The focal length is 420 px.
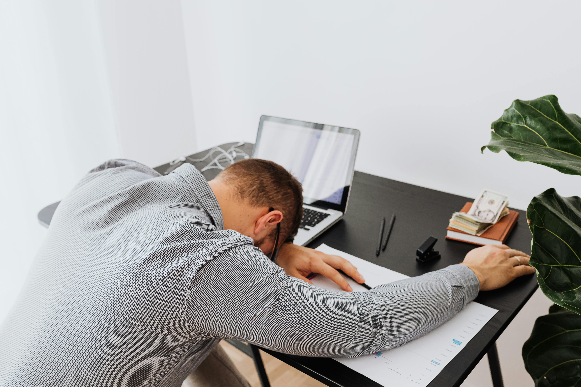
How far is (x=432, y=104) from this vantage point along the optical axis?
58.3 inches

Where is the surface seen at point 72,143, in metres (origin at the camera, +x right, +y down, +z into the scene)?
(-1.03, -0.24, 2.00)

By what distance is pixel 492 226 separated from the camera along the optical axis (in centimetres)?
119

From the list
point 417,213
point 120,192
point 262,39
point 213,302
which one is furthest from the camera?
point 262,39

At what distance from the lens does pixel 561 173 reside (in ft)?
4.16

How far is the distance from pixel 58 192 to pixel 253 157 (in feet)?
3.49

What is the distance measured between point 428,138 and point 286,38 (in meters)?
0.75

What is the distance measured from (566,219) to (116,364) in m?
0.81

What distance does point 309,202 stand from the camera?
1408 millimetres

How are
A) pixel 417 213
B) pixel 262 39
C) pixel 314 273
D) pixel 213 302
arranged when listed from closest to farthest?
pixel 213 302 < pixel 314 273 < pixel 417 213 < pixel 262 39

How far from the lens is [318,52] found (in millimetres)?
1722

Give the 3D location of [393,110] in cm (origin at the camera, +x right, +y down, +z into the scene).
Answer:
(38, -31, 158)

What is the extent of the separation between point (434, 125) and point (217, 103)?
1.20 m

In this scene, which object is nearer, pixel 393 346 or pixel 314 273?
pixel 393 346

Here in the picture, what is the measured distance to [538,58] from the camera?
4.08 feet

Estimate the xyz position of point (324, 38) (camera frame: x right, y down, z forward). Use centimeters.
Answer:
(13, -62, 168)

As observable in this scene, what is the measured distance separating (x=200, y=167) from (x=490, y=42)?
1.13 m

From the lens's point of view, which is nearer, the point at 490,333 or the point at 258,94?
the point at 490,333

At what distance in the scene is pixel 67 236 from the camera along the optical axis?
32.6 inches

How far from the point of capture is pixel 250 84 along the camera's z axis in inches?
80.0

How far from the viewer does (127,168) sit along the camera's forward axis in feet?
3.35

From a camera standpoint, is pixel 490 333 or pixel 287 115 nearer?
pixel 490 333

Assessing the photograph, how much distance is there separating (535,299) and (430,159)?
1.92 feet
